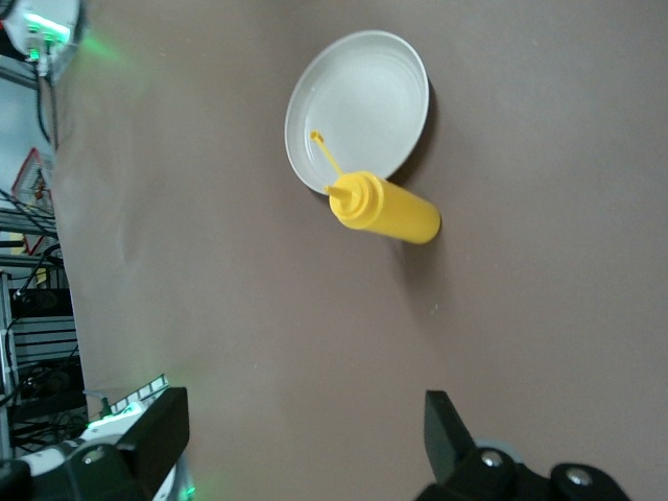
- three-part fingertip move to the yellow bottle: Right by 38 millimetres, up by 79 millimetres, forward by 161 millimetres.
